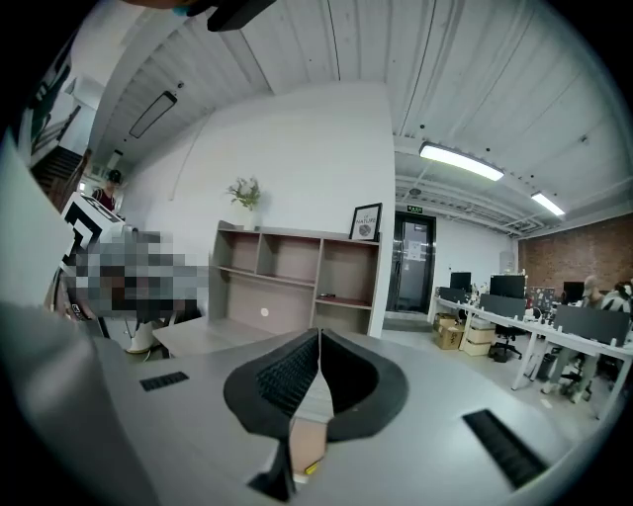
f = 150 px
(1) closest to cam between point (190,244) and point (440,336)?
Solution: I'd say point (190,244).
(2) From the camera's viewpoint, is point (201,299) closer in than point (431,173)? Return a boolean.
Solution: true
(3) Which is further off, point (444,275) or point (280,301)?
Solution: My answer is point (444,275).
